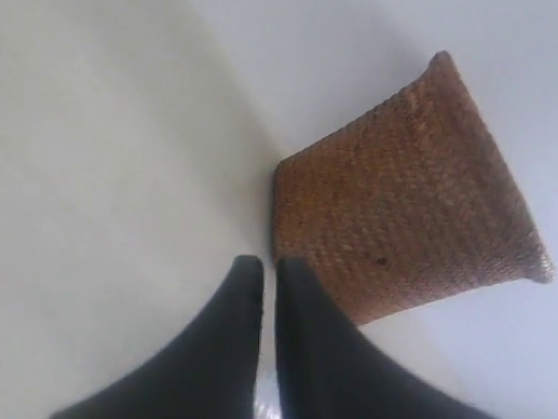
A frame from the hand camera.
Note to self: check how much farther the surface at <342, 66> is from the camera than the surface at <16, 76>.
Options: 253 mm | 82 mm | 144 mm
253 mm
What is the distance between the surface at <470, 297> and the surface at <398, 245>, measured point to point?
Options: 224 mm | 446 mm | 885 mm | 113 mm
446 mm
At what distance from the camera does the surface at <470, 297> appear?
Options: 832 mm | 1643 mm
832 mm
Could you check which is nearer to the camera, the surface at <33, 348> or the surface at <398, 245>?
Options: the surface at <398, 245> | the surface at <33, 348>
the surface at <33, 348>
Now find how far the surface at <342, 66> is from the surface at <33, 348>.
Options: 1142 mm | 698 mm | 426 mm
426 mm
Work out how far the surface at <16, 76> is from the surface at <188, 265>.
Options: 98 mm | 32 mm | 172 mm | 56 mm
172 mm
